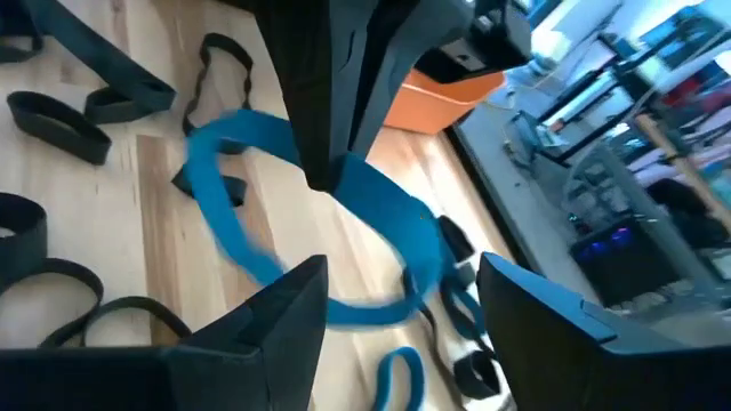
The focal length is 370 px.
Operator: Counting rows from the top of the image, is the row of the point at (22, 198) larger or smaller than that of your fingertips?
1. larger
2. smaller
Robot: 2.
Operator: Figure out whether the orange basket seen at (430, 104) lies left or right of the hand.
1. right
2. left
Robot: 1.
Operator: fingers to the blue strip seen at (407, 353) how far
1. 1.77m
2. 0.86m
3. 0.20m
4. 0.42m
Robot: 3.
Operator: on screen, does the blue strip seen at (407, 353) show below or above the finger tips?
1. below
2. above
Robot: 1.
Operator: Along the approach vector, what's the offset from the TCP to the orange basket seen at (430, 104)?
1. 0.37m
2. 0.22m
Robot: 1.
